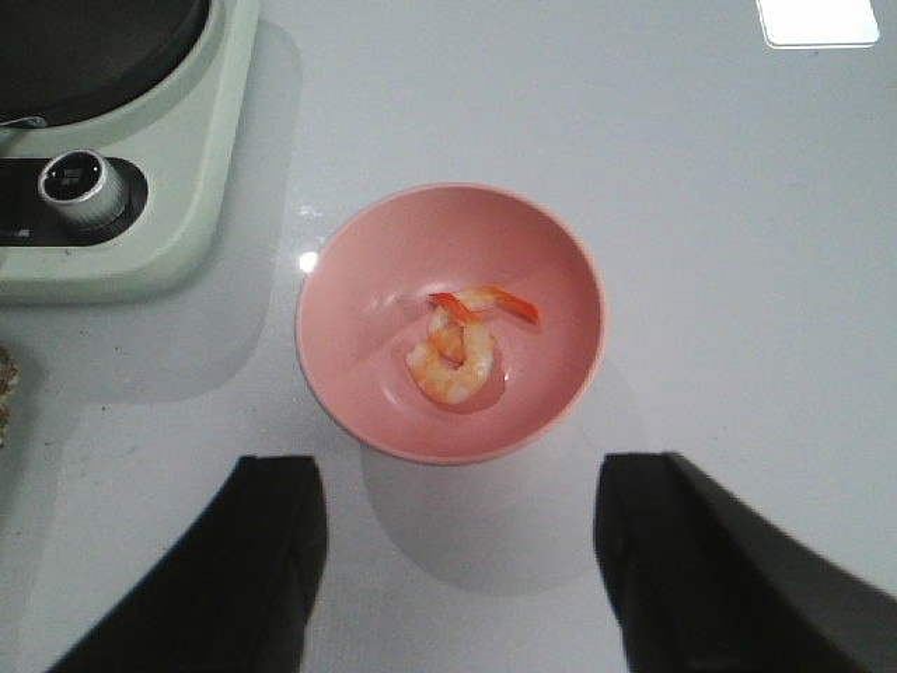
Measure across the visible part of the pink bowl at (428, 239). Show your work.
Actual size ≈ 13.3 cm
Edge pixels: (296, 323), (604, 323)
Size in pixels = 604 - 296 = 308 px
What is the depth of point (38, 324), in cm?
37.5
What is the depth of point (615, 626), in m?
0.293
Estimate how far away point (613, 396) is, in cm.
34.2
